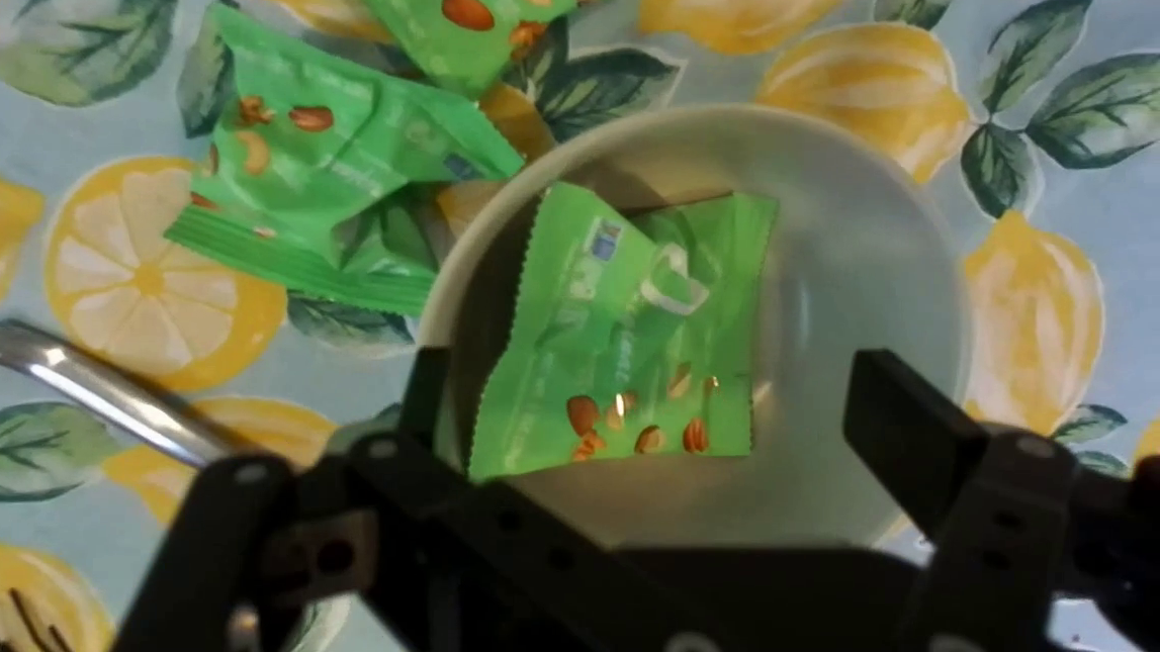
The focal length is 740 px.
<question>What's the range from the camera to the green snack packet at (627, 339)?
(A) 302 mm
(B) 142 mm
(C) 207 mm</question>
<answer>C</answer>
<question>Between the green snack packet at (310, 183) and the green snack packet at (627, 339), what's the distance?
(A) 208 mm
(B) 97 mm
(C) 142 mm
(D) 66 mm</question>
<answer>B</answer>
